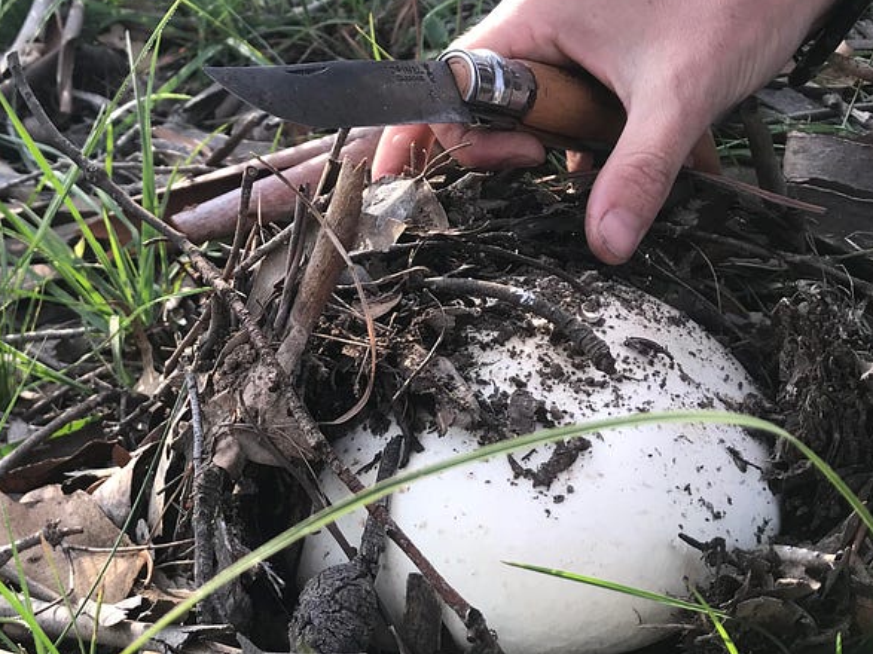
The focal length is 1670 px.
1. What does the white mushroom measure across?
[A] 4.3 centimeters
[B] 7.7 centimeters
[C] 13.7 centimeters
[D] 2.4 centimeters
C
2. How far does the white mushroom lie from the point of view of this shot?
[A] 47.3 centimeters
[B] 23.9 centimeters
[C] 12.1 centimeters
A
